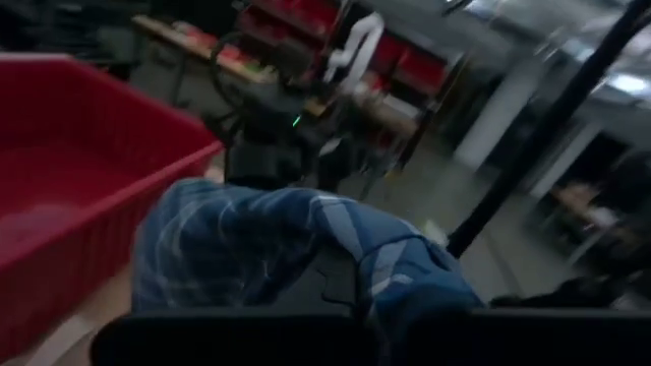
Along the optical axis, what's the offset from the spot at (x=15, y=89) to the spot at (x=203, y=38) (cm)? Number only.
235.7
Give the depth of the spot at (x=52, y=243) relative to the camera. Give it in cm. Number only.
37.6
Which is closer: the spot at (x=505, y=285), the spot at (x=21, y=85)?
spot at (x=21, y=85)
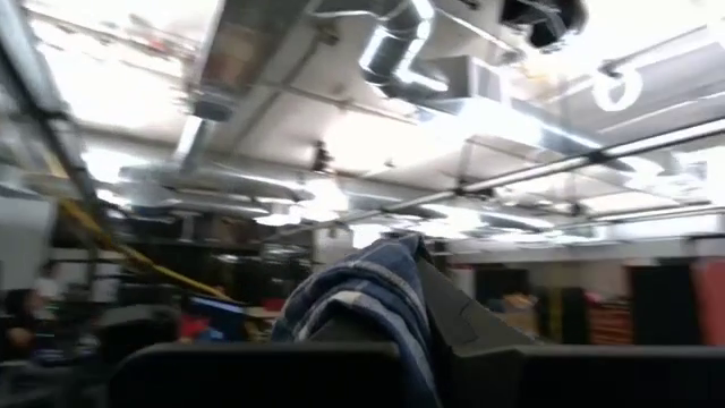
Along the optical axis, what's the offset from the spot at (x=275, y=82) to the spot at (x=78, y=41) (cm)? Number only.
-72.3
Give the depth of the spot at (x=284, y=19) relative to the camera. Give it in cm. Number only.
179.2
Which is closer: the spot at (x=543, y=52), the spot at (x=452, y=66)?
spot at (x=543, y=52)
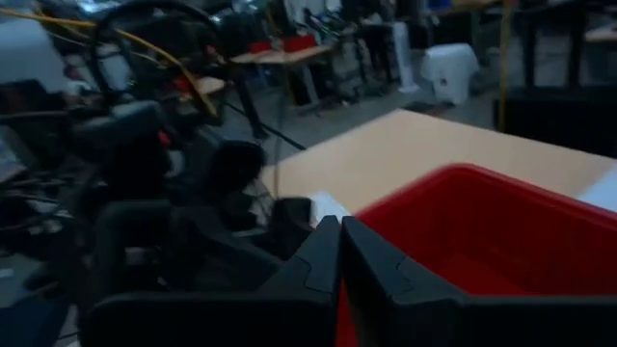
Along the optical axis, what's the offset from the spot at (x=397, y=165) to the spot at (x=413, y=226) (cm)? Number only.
-46.0
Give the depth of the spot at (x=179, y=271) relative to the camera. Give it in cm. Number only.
19.2
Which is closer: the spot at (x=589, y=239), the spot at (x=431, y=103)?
spot at (x=589, y=239)
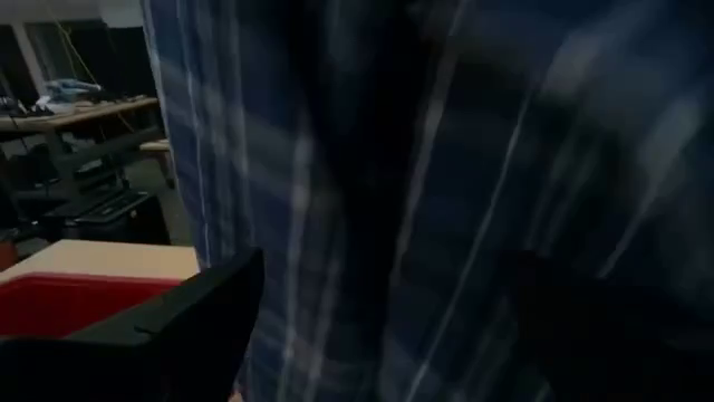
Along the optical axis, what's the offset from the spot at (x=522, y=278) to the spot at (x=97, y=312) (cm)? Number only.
54.6
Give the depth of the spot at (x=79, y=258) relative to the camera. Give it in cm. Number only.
103.6
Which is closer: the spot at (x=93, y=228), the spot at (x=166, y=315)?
spot at (x=166, y=315)
